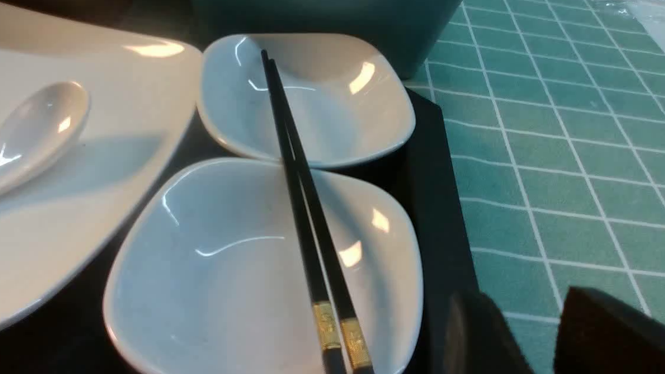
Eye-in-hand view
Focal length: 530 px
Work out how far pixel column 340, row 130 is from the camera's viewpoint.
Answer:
~342 mm
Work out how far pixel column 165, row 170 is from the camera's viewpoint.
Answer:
~283 mm
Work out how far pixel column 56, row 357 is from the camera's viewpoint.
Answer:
~210 mm
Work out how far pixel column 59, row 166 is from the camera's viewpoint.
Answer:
~281 mm
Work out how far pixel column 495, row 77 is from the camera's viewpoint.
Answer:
~434 mm
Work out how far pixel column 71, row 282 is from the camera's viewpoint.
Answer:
~235 mm
